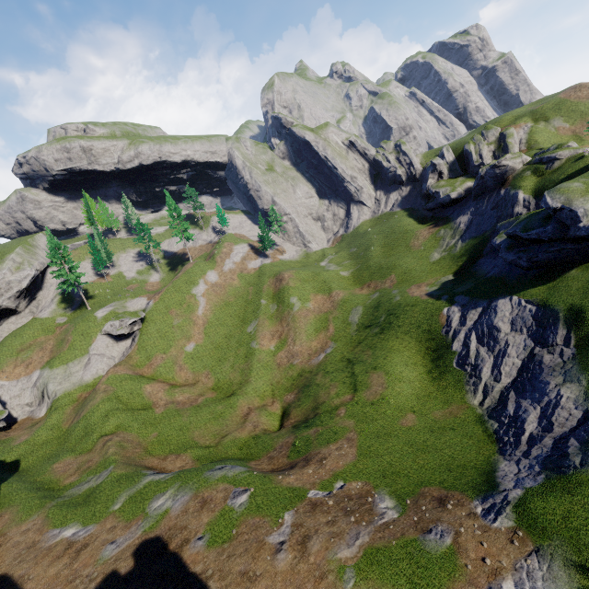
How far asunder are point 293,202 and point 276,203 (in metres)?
4.62

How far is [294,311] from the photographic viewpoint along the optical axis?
52844mm

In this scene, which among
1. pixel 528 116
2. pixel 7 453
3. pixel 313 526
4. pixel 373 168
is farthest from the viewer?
pixel 373 168

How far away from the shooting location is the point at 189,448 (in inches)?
1319

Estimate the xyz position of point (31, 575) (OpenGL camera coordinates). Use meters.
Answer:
(-18.01, -19.27, -20.19)

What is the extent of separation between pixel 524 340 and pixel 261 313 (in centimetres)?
3944

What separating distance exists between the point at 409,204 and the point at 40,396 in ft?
261

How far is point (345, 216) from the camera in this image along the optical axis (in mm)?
77750

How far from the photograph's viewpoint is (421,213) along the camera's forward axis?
64.1 metres

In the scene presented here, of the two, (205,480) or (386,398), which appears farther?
(386,398)

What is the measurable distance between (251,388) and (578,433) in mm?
35215

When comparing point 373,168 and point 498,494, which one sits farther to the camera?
point 373,168

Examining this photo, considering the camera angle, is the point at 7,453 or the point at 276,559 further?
the point at 7,453

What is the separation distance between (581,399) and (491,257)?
24830 mm

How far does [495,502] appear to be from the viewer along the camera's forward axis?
1725cm

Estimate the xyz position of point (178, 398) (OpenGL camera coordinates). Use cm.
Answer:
(-1715, -1538, -4338)

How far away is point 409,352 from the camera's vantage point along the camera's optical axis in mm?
36938

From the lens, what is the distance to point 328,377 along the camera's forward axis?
39031 mm

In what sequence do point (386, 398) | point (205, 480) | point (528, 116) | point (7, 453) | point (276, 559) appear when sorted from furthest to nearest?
1. point (528, 116)
2. point (7, 453)
3. point (386, 398)
4. point (205, 480)
5. point (276, 559)

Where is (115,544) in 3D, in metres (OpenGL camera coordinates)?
(-12.67, -17.68, -20.84)

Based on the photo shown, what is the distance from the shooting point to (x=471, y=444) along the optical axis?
2372 cm

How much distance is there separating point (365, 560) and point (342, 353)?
27.7 meters

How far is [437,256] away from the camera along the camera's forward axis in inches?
1994
